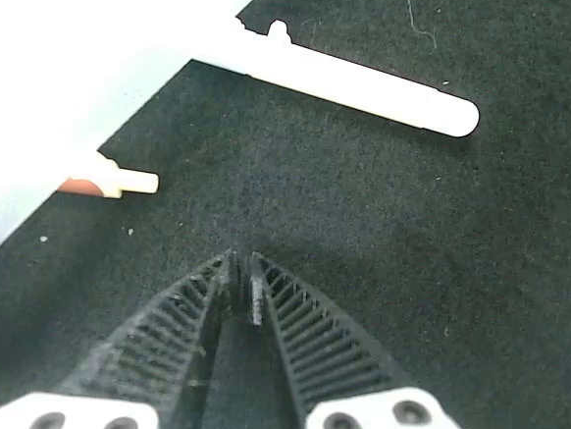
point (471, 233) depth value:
14.4 centimetres
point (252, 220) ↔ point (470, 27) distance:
9.6 centimetres
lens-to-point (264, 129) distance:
13.8 centimetres
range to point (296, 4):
14.2 centimetres
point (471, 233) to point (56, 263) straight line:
12.7 centimetres
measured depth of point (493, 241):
14.4 centimetres
